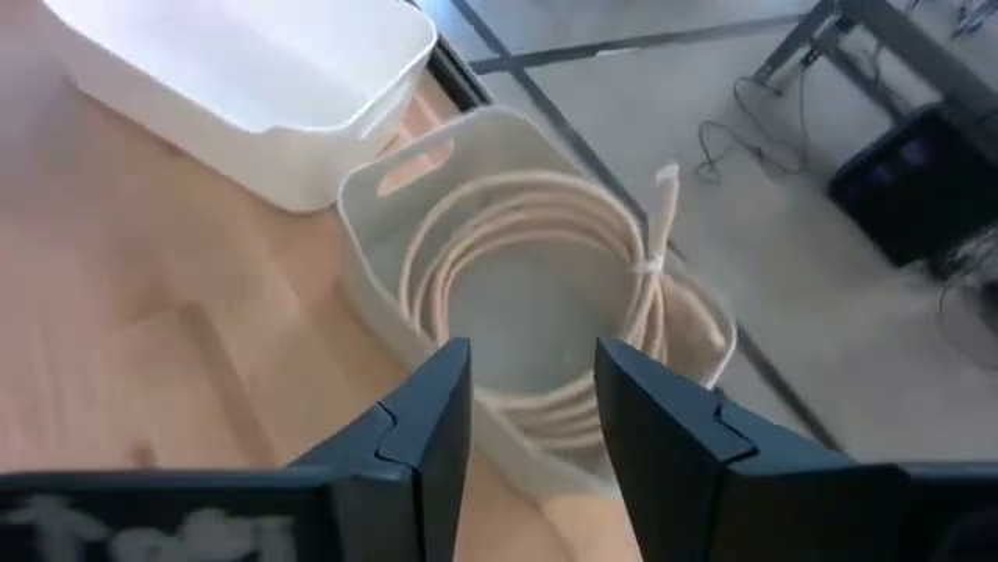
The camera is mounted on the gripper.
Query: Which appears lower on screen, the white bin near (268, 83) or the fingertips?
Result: The fingertips.
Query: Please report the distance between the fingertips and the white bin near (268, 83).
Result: 0.334 m.
